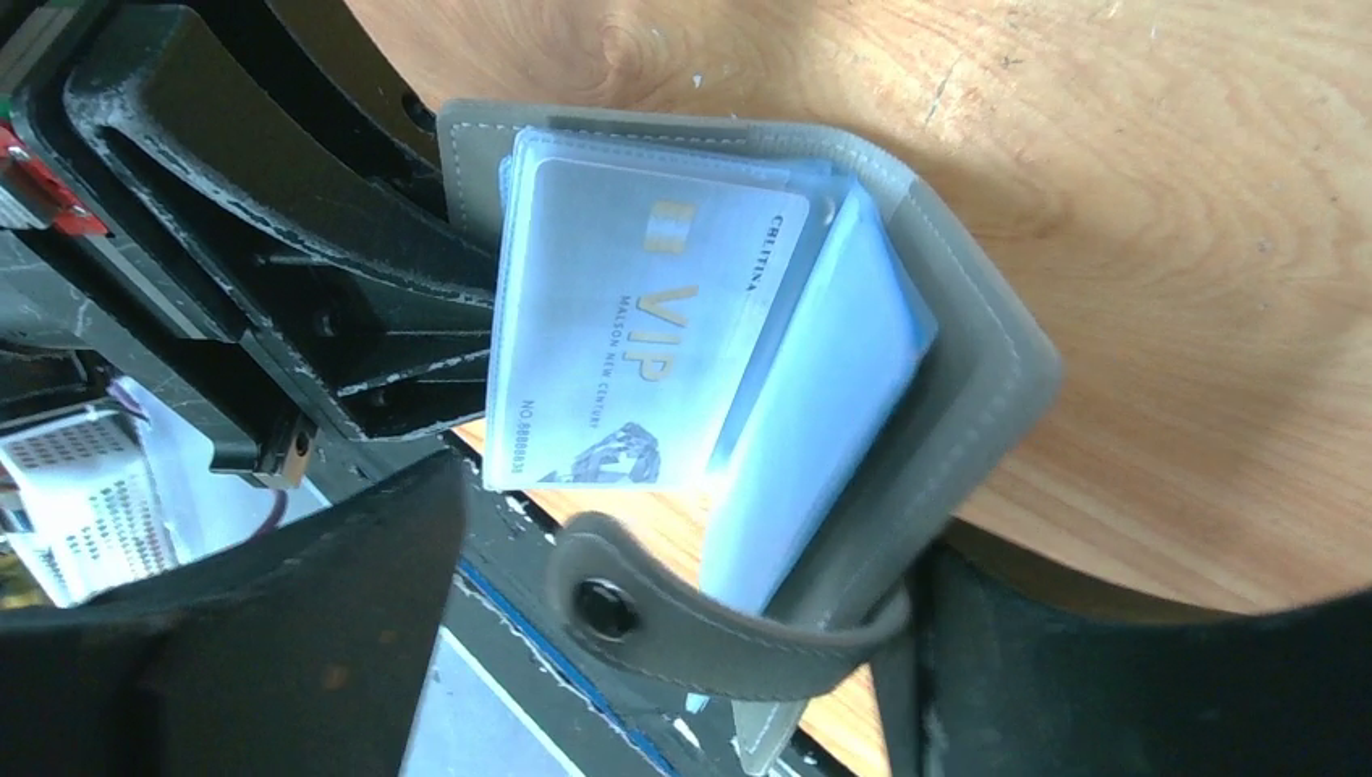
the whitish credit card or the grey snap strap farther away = The whitish credit card.
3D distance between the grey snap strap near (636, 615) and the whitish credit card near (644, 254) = 68 mm.
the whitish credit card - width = 51 mm.
